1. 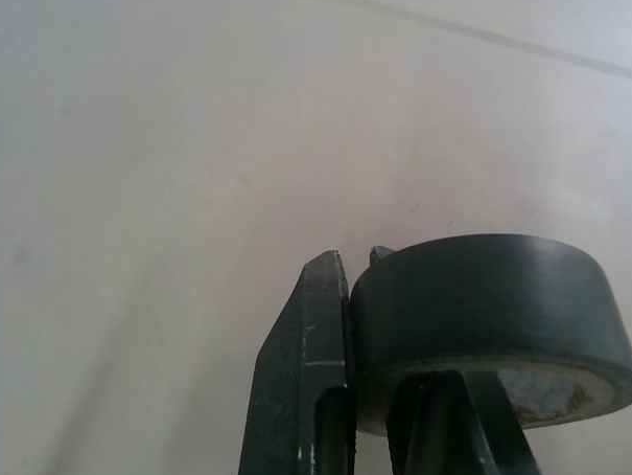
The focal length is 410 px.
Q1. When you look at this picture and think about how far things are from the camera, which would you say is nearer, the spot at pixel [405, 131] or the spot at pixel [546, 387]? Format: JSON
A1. {"value": "spot at pixel [546, 387]"}

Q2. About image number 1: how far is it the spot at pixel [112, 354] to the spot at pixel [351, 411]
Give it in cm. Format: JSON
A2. {"value_cm": 7.9}

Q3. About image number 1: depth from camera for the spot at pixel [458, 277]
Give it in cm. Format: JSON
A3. {"value_cm": 6.2}

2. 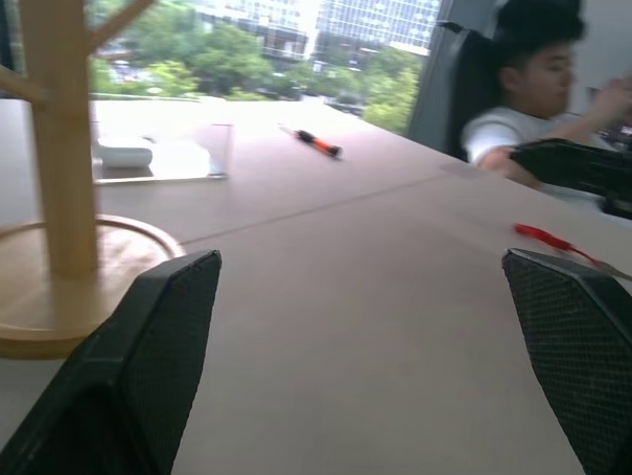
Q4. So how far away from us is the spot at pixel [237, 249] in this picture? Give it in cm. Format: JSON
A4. {"value_cm": 32.9}

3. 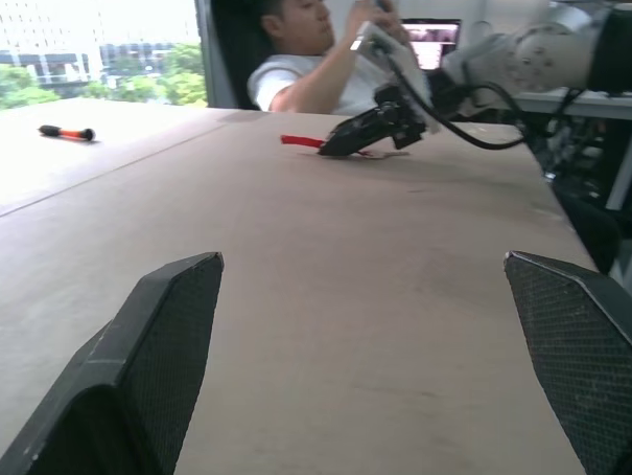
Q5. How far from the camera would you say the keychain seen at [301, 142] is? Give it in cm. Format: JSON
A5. {"value_cm": 48.0}

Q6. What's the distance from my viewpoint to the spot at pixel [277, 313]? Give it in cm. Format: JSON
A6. {"value_cm": 21.3}

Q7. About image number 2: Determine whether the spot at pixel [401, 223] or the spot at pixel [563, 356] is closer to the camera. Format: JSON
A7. {"value": "spot at pixel [563, 356]"}

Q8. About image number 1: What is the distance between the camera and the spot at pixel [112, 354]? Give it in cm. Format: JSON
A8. {"value_cm": 11.1}

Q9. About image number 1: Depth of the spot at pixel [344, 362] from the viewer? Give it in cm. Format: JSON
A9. {"value_cm": 6.1}

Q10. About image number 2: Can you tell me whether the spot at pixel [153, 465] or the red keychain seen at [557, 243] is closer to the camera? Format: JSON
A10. {"value": "spot at pixel [153, 465]"}

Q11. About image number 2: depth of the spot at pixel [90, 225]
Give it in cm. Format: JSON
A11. {"value_cm": 25.4}

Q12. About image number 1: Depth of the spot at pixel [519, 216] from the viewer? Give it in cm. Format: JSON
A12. {"value_cm": 14.1}

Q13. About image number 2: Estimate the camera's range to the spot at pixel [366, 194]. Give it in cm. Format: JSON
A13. {"value_cm": 49.0}

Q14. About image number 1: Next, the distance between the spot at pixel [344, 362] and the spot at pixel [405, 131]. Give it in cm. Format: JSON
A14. {"value_cm": 12.2}

